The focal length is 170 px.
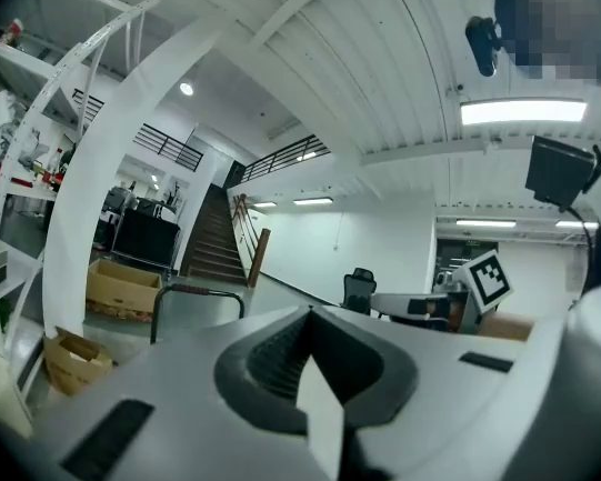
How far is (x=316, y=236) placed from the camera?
4.242 m

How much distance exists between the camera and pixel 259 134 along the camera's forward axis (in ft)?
21.183

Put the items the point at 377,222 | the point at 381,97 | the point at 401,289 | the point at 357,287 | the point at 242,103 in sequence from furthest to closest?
the point at 242,103 → the point at 377,222 → the point at 401,289 → the point at 357,287 → the point at 381,97

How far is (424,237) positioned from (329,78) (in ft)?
9.137

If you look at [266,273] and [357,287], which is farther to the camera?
[266,273]

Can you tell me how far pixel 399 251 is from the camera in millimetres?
2764

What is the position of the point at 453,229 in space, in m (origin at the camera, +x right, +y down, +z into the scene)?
(4.140, -0.217, 3.543)

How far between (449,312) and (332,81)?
80.54 inches

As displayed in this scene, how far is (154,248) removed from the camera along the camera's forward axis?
1943 mm

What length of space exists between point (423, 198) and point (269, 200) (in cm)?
461.4

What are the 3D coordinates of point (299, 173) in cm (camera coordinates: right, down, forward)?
(-3.4, -138.9, 333.2)

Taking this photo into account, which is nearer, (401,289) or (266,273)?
(401,289)

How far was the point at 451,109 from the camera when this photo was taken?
1018 mm

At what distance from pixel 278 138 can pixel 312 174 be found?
4900mm

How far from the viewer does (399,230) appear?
2848 millimetres

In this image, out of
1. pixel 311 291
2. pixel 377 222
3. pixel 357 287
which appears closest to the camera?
pixel 357 287

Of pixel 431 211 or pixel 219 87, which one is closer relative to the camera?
pixel 431 211

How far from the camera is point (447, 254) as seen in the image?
4.011m

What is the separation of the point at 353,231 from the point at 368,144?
6.231 feet

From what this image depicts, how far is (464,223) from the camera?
242.3 cm

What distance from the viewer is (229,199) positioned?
6.190 metres

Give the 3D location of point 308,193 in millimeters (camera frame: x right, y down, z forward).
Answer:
(204, -1271, 4448)

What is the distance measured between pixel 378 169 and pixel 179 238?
11.670 feet
